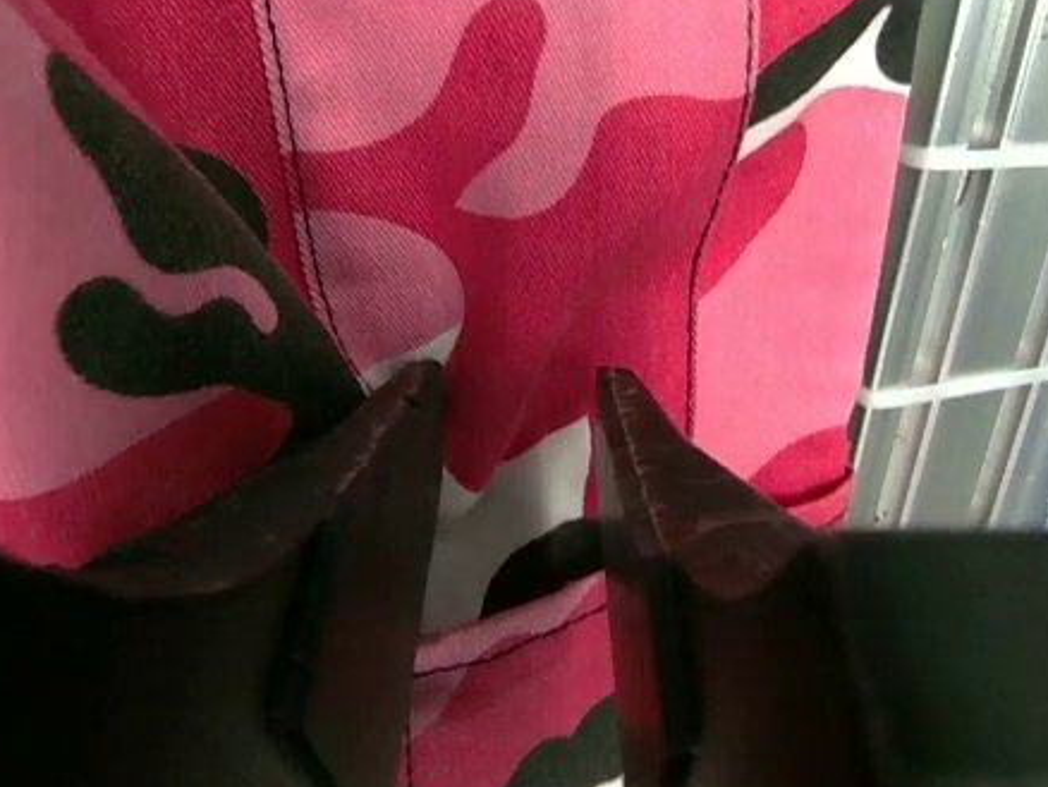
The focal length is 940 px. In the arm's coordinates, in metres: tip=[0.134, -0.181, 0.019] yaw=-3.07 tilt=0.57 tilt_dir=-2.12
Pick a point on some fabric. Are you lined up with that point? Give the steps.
Fabric: at (271, 53)
Spot straight below the gripper: (519, 381)
Gap right in the image ≈ -0.032 m
Gap up in the image ≈ 0.054 m
Image right, in the arm's axes = (cos(yaw), sin(yaw)) = (cos(-3.07), sin(-3.07)) = (-0.997, -0.072)
Image up, in the arm's axes = (-sin(yaw), cos(yaw)) = (0.072, -0.997)
Move = gap right * image right + gap up * image up = -0.032 * (-0.997, -0.072) + 0.054 * (0.072, -0.997) = (0.036, -0.052) m
New position = tip + move = (0.134, -0.181) + (0.036, -0.052) = (0.170, -0.233) m
Distance to move = sqrt(0.036^2 + (-0.052)^2) = 0.063 m
Lined up (within 0.02 m)? 0.063 >= 0.02, so no
